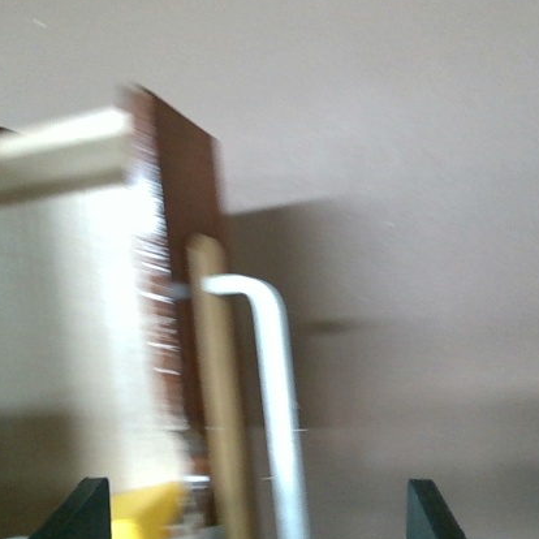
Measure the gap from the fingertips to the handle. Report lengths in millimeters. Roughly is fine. About 92mm.
